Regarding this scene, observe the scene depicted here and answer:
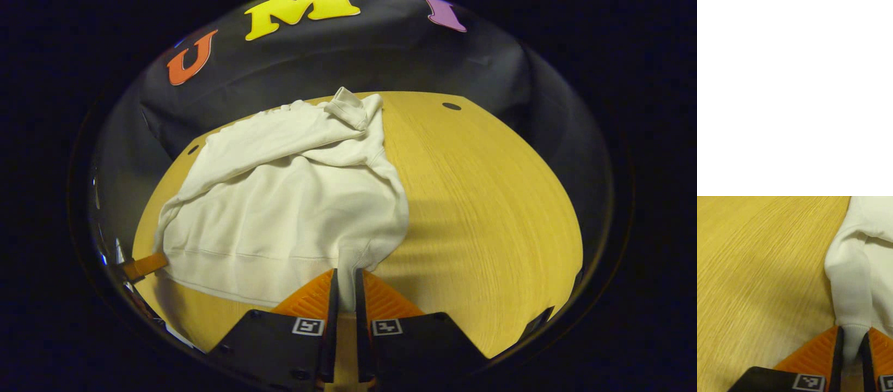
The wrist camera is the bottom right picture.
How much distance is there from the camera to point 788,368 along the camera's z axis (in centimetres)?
9.9

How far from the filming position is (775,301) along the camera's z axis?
159 mm

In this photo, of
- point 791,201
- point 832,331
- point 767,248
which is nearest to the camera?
point 832,331

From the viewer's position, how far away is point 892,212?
19.7cm

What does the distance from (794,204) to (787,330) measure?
19.0 cm

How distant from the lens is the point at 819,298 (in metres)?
0.160

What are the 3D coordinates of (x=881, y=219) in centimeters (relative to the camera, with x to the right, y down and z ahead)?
(11.1, -11.2, 18.9)

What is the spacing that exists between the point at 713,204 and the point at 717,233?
8.1cm

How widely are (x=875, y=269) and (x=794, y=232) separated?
10.6cm

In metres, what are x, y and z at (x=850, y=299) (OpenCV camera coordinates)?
(0.047, 0.005, 0.145)

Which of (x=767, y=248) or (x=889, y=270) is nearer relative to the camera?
(x=889, y=270)

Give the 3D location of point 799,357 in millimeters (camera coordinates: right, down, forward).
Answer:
(0, 47, 108)

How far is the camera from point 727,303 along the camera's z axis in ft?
0.517

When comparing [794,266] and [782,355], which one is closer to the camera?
[782,355]

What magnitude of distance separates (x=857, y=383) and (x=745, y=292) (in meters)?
0.130

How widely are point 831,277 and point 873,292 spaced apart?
0.137 feet

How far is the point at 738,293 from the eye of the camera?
162 mm

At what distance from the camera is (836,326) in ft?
0.458

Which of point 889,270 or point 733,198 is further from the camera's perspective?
point 733,198

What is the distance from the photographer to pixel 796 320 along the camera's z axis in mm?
151

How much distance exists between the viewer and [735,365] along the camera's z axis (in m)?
0.133

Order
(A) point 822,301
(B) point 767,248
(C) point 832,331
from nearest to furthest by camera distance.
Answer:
1. (C) point 832,331
2. (A) point 822,301
3. (B) point 767,248

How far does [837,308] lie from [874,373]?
2.94 inches
